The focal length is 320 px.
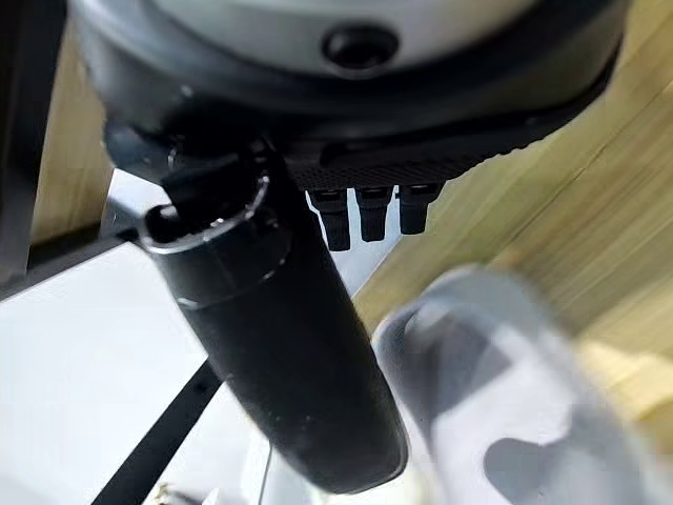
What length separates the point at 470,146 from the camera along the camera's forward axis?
61 millimetres

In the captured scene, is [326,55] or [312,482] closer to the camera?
[326,55]

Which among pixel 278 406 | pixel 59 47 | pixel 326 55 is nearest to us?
pixel 326 55

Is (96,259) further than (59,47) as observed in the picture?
Yes

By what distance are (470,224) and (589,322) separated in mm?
100

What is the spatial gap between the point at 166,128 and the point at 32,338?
0.942ft

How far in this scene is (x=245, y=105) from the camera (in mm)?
50

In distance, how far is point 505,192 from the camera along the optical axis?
0.754 feet

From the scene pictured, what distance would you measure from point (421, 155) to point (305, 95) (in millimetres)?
27

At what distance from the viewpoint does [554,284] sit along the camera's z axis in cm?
22.1

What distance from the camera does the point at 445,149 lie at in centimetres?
6.1

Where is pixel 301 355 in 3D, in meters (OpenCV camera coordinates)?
(-0.007, 0.020, 0.068)

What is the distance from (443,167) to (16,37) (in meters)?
0.211

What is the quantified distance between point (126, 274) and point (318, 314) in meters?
0.316

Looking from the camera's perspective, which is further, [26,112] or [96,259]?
[96,259]

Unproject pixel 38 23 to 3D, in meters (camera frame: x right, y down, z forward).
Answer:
(-0.148, -0.119, 0.153)

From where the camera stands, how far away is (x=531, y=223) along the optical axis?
0.226 meters

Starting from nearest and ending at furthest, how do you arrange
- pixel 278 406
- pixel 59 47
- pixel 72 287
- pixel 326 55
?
pixel 326 55
pixel 278 406
pixel 59 47
pixel 72 287

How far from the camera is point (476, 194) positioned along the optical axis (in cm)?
24.0

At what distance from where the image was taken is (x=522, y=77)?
1.83 inches

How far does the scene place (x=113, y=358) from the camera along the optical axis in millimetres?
264

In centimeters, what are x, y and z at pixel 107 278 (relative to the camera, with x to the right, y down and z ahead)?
(-21.3, 1.4, 29.7)
